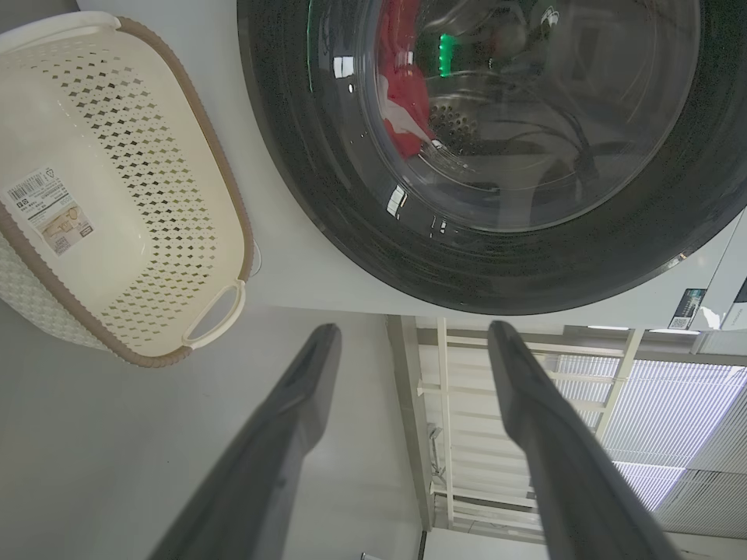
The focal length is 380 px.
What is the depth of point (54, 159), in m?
0.393
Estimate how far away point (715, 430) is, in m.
1.914
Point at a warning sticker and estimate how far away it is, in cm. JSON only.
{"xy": [37, 195], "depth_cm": 37.9}
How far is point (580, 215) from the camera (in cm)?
40.3
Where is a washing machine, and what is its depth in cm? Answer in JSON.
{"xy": [566, 162], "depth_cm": 41.9}
